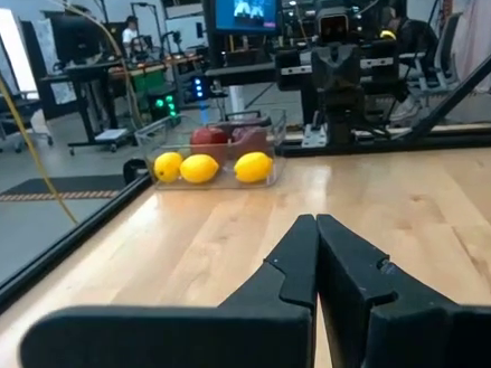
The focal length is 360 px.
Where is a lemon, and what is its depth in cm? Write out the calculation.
Position in the image: (253, 166)
Endpoints: (234, 167), (271, 167)
Apparent span = 271 - 234 = 37 px
Actual span ≈ 6.4 cm
Distance from the camera = focal length × actual span / apparent span = 360 × 6.4 / 37 = 62.3 cm
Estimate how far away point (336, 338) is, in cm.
8.4
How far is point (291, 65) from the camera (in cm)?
57.4
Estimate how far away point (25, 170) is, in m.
3.899
